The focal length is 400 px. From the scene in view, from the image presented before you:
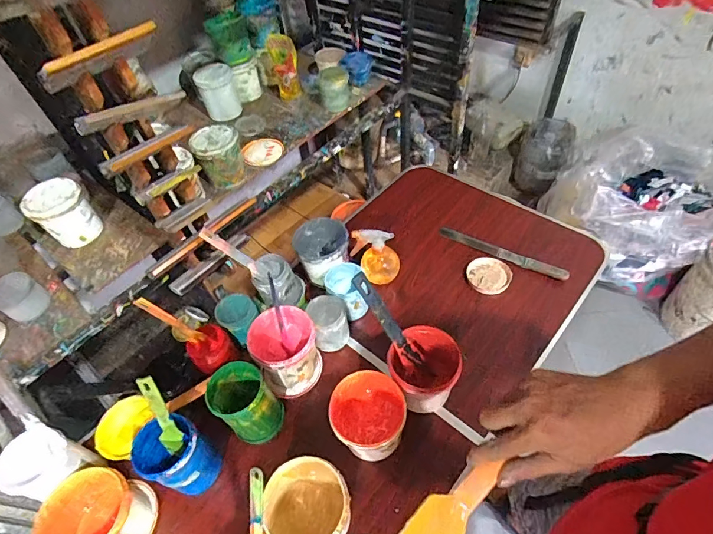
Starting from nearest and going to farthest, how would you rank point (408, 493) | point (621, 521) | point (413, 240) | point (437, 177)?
point (621, 521) < point (408, 493) < point (413, 240) < point (437, 177)

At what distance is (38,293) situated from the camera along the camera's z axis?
902 mm

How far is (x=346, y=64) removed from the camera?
1307 millimetres

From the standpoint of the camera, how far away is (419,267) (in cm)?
98.6

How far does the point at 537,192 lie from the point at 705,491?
1870 millimetres

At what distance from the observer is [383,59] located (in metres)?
1.373

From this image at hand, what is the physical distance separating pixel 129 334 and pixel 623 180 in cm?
209.5

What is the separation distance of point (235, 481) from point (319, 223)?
0.566 m

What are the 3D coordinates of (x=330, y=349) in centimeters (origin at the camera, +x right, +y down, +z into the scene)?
(-5.5, 17.5, 85.7)

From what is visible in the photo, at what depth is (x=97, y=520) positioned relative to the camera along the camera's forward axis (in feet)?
2.174

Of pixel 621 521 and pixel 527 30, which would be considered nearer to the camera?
pixel 621 521

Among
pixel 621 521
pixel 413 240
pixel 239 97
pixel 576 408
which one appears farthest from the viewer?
pixel 239 97

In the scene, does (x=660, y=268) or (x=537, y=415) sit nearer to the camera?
(x=537, y=415)

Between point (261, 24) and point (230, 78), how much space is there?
0.200 metres

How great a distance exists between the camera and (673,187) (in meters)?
1.441

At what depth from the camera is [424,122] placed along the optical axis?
203.6 cm

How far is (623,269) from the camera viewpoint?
1.473 meters

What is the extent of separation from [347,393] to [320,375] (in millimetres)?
145

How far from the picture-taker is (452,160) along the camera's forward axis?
1481 mm

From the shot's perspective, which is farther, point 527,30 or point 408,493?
point 527,30

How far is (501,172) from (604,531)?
6.044ft

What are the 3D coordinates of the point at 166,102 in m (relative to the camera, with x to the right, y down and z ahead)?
(-0.298, -0.258, 0.632)

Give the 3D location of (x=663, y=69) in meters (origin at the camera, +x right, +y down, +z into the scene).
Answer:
(1.168, -0.752, 1.536)
